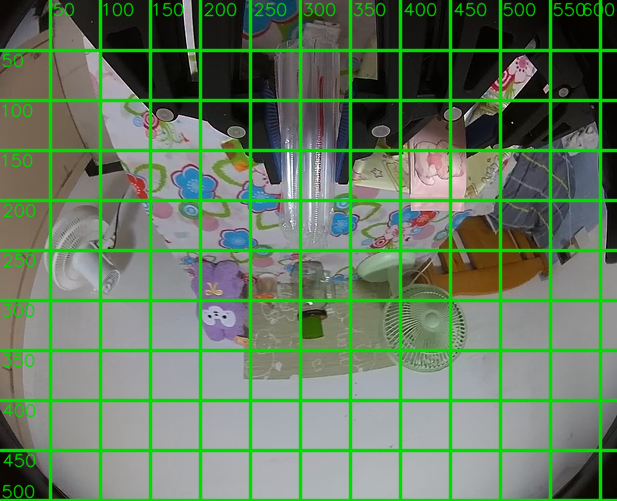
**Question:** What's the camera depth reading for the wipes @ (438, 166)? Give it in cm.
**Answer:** 12.5

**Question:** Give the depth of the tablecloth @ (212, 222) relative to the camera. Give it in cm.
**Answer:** 43.3

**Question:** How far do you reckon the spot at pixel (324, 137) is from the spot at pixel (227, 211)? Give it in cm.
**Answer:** 35.3

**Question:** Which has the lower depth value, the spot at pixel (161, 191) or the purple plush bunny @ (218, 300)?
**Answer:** spot at pixel (161, 191)

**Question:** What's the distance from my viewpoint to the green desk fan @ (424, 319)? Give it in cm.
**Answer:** 44.0

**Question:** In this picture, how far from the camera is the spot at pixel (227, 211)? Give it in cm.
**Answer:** 41.3

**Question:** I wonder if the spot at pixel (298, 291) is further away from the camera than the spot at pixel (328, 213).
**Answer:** yes

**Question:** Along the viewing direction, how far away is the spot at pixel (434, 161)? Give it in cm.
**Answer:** 12.4

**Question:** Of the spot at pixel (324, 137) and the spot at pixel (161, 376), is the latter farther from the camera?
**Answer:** yes

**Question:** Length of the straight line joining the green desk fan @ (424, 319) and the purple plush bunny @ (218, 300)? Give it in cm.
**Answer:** 47.3

